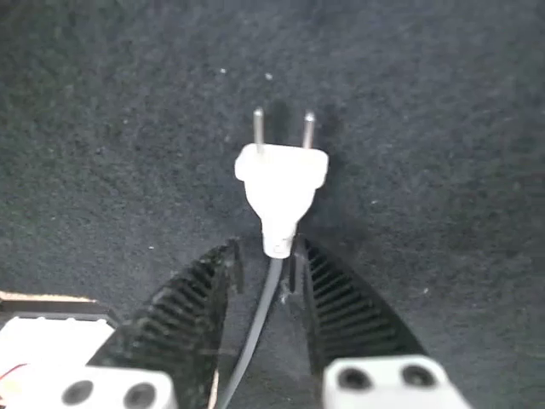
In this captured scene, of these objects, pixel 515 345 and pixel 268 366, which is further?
pixel 268 366

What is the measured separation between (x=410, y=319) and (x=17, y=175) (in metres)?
0.148

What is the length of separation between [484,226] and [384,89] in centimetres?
5.4

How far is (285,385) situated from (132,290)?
0.081 meters

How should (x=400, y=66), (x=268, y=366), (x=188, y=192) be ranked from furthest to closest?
(x=268, y=366) > (x=188, y=192) > (x=400, y=66)

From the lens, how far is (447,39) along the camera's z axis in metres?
0.091

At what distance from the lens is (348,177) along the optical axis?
0.115 metres

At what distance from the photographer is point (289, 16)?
0.093 m

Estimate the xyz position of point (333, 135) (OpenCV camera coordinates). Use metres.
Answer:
(0.018, -0.018, 0.108)

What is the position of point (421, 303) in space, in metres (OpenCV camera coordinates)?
(0.054, 0.037, 0.138)

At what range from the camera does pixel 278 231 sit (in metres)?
0.119

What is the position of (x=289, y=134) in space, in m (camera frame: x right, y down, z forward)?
(0.006, -0.019, 0.110)

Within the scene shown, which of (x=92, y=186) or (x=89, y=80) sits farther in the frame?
(x=92, y=186)

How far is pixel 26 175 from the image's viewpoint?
0.132m

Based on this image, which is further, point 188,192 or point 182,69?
point 188,192

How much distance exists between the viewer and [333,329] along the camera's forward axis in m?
0.089

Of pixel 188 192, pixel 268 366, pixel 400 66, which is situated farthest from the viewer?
pixel 268 366

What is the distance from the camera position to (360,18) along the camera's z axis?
91mm

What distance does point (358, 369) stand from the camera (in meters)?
0.077

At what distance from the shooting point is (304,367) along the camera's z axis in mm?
166

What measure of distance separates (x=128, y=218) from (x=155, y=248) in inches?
0.58

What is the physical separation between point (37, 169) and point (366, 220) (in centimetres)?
10.9

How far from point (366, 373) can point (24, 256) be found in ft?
0.464
